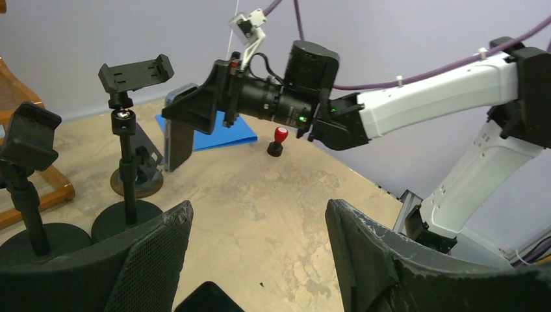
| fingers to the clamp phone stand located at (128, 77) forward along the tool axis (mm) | 190 |
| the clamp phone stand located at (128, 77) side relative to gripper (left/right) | left |
